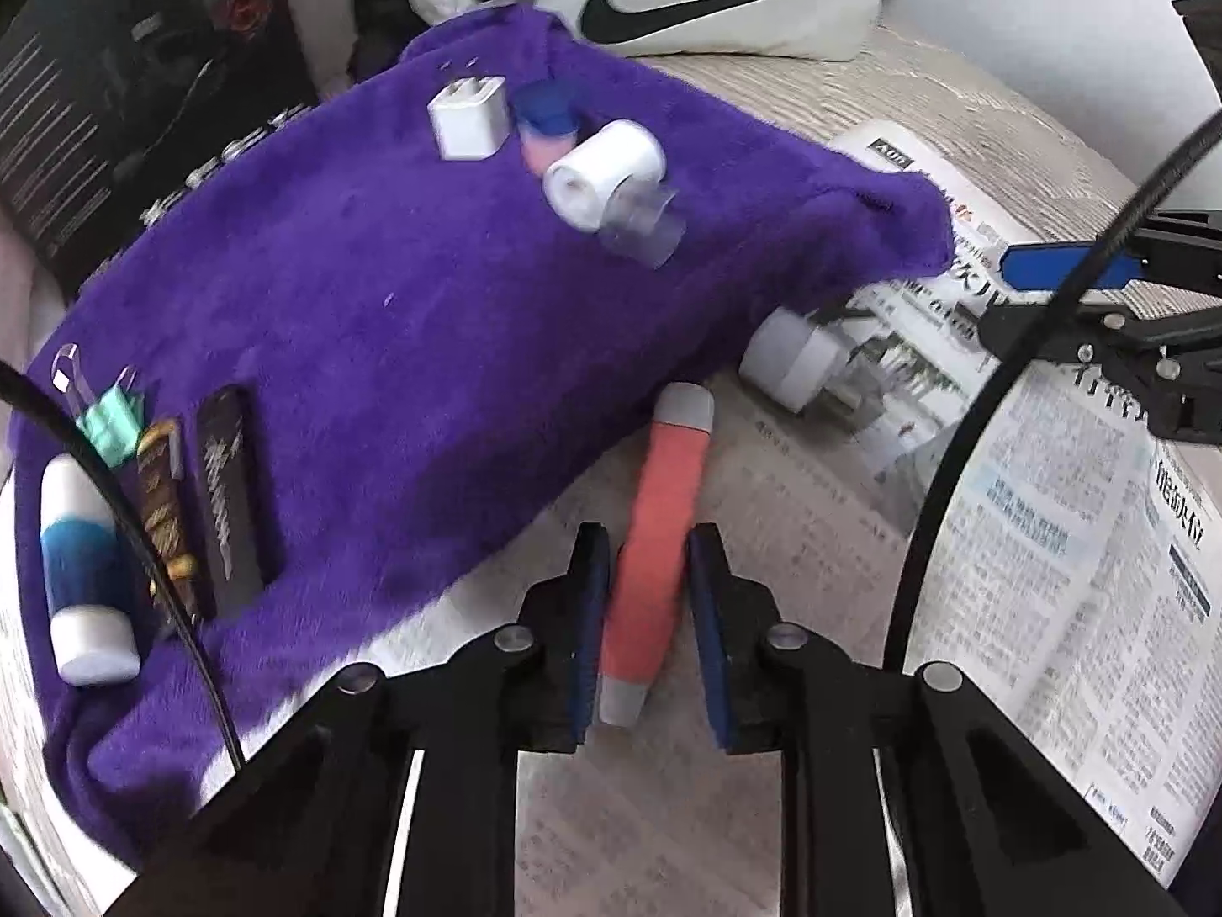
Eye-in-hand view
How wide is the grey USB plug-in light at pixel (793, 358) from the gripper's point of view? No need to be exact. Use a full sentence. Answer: The estimated width of the grey USB plug-in light at pixel (793, 358) is 23 mm.
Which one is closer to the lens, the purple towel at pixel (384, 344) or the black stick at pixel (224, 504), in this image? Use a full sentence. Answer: From the camera's viewpoint, the closer of the purple towel at pixel (384, 344) and the black stick at pixel (224, 504) is the black stick.
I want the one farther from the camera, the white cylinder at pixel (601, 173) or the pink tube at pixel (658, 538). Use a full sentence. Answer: When the white cylinder at pixel (601, 173) and the pink tube at pixel (658, 538) are compared by camera distance, the farther is the white cylinder.
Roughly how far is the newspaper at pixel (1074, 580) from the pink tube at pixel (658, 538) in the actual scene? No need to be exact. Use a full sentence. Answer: A straight line from the newspaper at pixel (1074, 580) to the pink tube at pixel (658, 538) would be 133 mm long.
